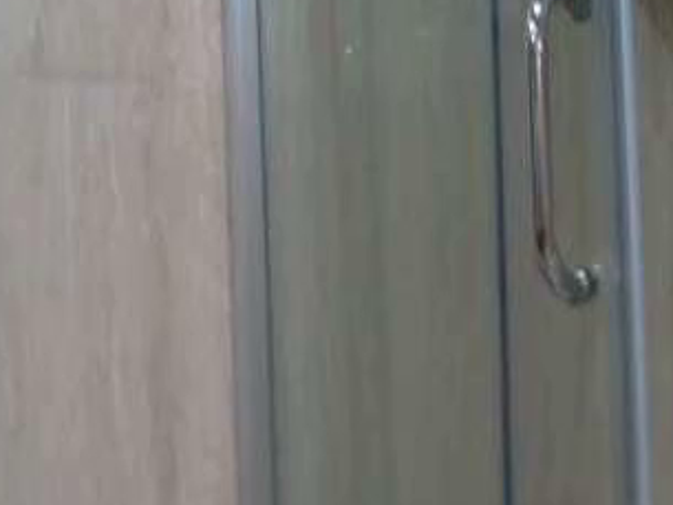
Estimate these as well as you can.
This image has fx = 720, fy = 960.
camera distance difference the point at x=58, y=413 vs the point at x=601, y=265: 241mm
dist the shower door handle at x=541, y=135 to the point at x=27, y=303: 499mm
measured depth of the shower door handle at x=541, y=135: 450mm
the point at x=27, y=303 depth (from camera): 691mm
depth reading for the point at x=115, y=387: 731mm
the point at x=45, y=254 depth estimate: 701mm
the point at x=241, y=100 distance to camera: 784mm
